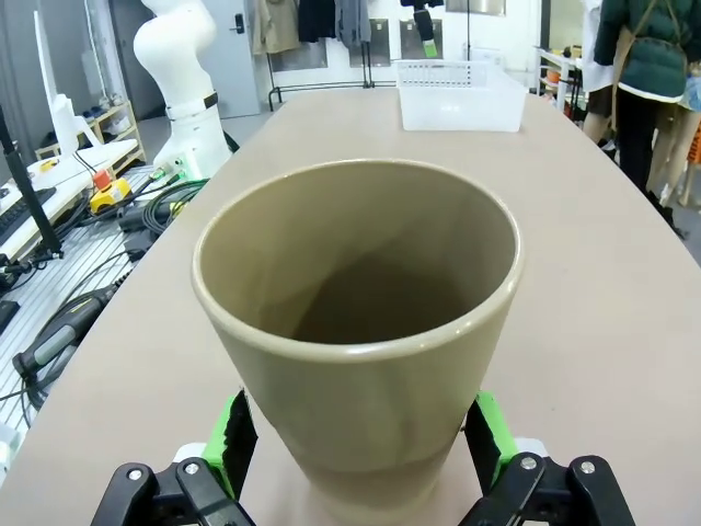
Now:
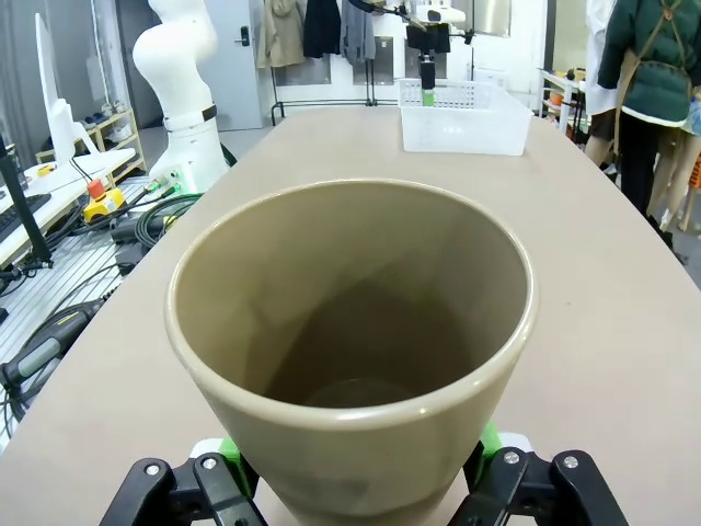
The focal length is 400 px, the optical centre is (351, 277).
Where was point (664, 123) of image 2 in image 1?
[661, 99]
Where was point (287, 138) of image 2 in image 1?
[289, 122]
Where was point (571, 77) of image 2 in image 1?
[567, 54]
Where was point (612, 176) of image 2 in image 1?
[611, 153]
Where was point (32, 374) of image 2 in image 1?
[48, 361]
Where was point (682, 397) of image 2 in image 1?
[677, 356]
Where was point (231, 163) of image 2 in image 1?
[234, 149]
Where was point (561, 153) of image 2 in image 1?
[558, 130]
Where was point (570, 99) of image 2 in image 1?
[567, 76]
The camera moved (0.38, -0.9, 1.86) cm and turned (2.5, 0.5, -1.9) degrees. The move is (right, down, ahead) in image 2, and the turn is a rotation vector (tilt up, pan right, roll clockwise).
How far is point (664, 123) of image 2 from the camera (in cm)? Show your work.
In image 1: (661, 99)
Lens distortion: too large to triangulate
Depth: about 117.3 cm
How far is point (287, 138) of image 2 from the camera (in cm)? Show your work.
In image 1: (289, 122)
Lens distortion: too large to triangulate
Depth: about 68.1 cm
